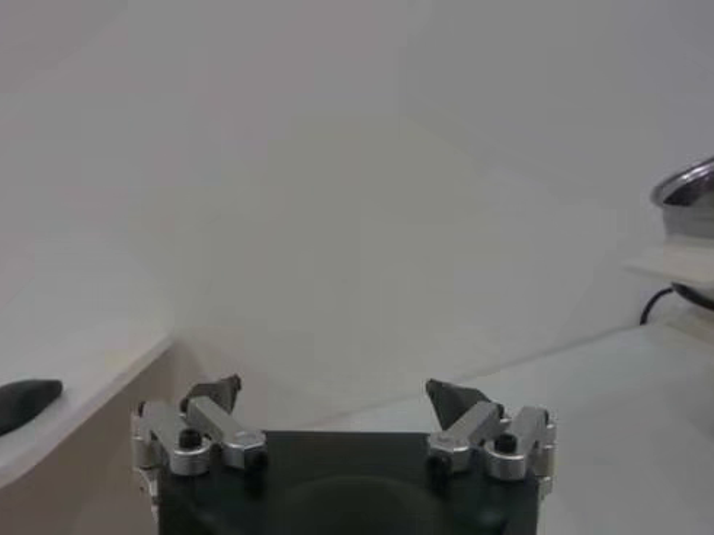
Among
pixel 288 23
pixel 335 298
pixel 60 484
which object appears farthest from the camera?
pixel 60 484

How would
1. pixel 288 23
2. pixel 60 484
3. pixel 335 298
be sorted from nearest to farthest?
pixel 288 23
pixel 335 298
pixel 60 484

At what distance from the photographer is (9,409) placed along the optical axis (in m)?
0.451

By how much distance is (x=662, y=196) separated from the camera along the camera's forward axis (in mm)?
416

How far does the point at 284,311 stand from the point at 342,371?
119 mm

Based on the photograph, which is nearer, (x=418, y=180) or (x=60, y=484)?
(x=418, y=180)

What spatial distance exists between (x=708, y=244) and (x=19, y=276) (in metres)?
0.781

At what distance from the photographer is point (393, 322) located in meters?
0.666

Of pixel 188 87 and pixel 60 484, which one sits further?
pixel 60 484

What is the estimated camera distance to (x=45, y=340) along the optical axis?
2.196 feet

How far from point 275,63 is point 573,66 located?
363 mm

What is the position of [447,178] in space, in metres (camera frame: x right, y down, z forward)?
(0.114, -0.114, 0.624)

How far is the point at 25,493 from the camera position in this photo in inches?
28.60

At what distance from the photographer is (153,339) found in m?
0.648

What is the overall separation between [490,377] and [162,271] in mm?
473

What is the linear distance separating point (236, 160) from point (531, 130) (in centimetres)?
37.5

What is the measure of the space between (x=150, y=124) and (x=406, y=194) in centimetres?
34.5

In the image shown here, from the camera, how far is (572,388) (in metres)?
0.574

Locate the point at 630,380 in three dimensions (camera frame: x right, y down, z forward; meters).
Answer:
(0.303, 0.125, 0.555)

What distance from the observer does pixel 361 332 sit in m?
0.669

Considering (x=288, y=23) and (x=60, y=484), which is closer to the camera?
(x=288, y=23)

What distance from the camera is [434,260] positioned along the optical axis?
2.124ft

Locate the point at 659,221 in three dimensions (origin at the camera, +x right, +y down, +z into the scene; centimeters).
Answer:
(38.6, -5.9, 64.4)
